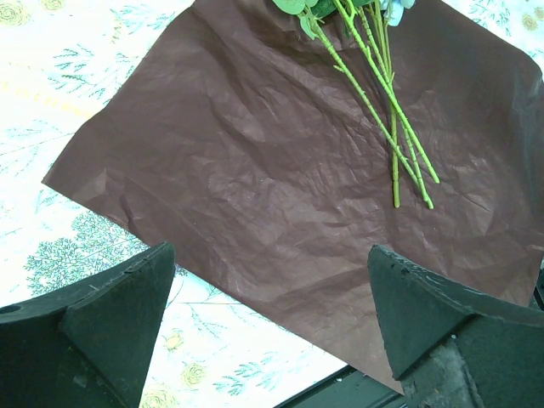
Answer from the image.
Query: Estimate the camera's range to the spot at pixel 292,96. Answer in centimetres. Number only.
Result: 39.7
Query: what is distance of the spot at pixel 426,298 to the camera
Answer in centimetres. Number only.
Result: 9.2
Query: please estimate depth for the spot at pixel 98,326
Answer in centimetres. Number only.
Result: 8.6
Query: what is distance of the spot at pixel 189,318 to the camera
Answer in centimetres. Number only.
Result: 32.0
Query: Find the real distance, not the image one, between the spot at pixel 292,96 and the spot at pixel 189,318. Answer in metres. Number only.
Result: 0.273
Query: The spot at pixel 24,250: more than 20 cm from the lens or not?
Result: Yes.
